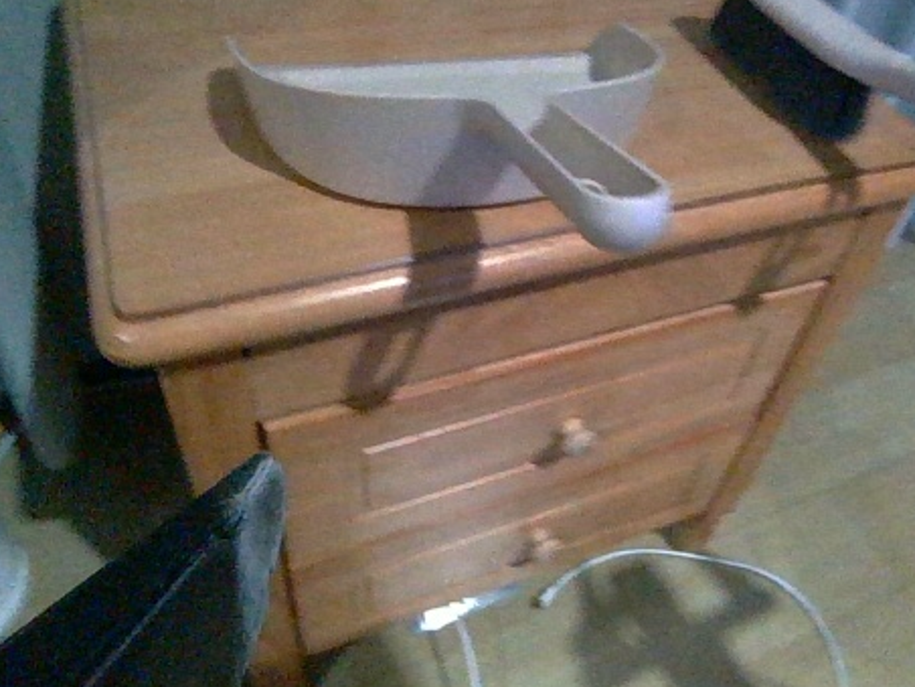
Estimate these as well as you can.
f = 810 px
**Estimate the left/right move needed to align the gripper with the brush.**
0.163 m right

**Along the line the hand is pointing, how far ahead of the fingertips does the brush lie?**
0.410 m

